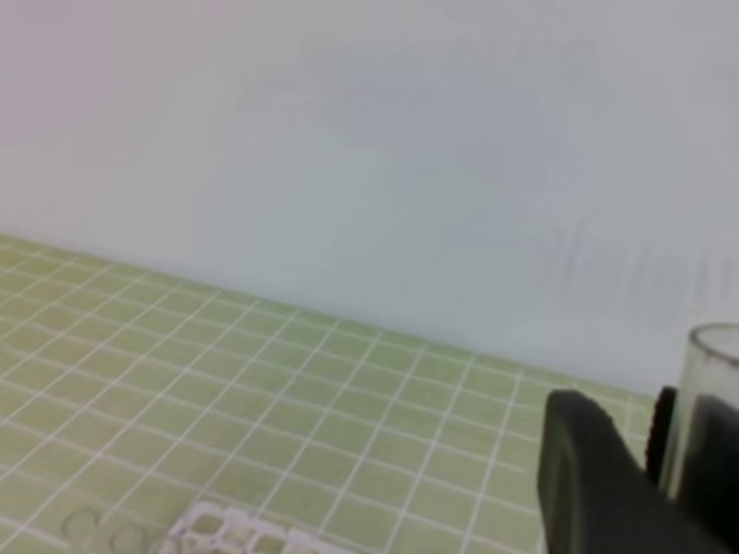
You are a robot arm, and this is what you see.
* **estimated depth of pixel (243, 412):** 23.4 inches
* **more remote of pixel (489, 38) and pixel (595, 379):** pixel (595, 379)
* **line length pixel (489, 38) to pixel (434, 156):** 4.2 inches
